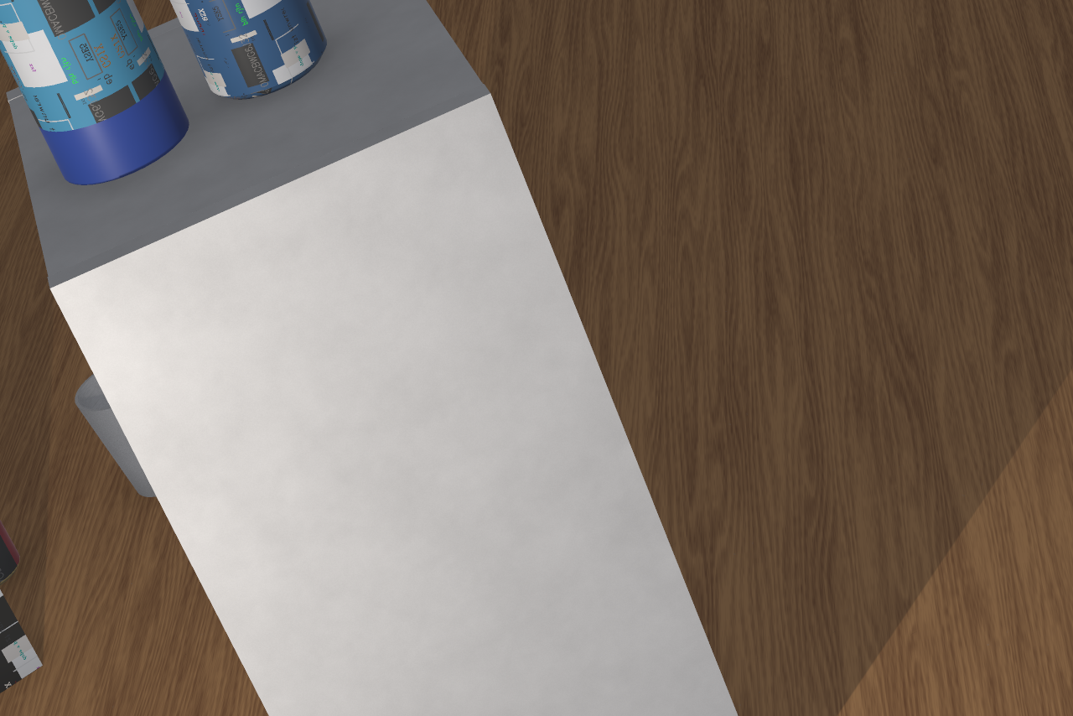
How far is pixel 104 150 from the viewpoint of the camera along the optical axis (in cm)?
168.7

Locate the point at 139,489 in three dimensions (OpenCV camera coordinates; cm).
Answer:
(-37.8, 12.5, 256.6)

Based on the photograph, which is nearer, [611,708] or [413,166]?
[413,166]

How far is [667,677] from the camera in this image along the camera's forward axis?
6.000ft

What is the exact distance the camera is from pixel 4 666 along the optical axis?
7.754ft

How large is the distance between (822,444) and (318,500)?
66.9cm

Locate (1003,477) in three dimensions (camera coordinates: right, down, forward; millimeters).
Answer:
(369, 94, 2131)

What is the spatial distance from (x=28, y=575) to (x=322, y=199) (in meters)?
1.02

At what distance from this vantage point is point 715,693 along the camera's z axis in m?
1.84

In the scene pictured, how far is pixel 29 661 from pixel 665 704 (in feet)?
2.49

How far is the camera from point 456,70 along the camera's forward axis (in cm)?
165.8

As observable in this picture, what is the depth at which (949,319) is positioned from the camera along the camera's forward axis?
2348mm

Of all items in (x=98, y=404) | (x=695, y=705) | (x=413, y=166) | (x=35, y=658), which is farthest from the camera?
(x=98, y=404)

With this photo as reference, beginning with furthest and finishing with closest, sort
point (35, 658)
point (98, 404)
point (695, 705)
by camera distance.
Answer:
1. point (98, 404)
2. point (35, 658)
3. point (695, 705)

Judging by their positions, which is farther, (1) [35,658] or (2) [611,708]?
(1) [35,658]

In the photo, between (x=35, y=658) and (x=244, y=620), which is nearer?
(x=244, y=620)

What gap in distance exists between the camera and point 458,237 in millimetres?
1647

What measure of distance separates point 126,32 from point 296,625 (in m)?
0.39

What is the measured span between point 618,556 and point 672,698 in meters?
0.12

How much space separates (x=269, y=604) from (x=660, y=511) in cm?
59.7

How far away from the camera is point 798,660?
6.656 ft

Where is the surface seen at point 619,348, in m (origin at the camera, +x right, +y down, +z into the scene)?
(0.077, -0.009, 2.498)

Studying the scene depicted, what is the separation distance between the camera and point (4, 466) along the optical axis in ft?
8.92
